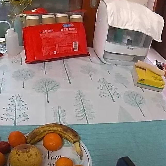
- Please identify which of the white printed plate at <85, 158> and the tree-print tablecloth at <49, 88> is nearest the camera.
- Pretty sure it's the white printed plate.
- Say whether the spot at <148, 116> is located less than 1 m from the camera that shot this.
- yes
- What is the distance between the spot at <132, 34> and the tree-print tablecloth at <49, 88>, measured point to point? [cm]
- Roughly 43.8 cm in a straight line.
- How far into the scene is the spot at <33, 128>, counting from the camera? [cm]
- Approximately 40.5 cm.
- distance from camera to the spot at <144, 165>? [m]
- The depth is 0.369 m.
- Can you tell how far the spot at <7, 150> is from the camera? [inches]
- Depth: 12.8 in.
